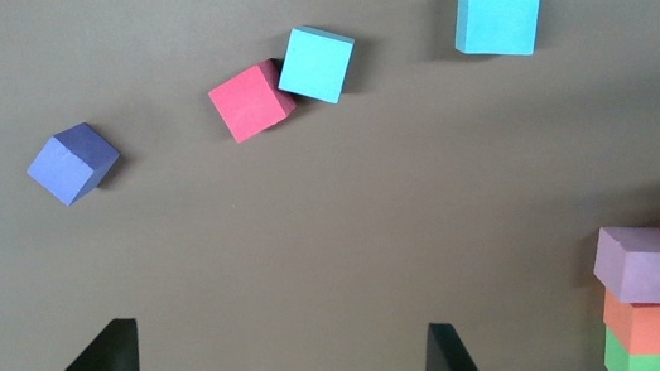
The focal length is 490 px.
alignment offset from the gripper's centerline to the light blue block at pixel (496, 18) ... Go 7 inches right and 7 inches up.
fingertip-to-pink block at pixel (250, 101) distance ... 14 inches.
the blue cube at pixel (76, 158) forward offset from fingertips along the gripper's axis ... 15 inches.
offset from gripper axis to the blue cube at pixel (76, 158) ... Left by 10 inches / up by 1 inch.
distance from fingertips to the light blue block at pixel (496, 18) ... 15 inches.
